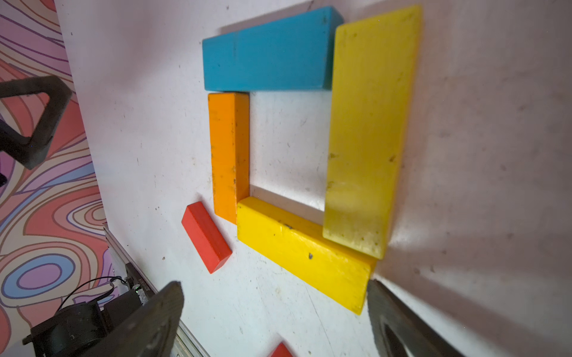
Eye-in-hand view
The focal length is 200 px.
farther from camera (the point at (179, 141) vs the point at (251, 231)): The point at (179, 141).
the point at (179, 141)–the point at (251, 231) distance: 5.0 in.
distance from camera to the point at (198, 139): 7.3 in.
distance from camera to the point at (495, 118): 2.7 in.
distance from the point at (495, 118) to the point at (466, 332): 3.4 in.
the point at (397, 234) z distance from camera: 3.9 in.
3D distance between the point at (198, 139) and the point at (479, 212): 7.6 in.
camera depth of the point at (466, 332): 3.5 in.
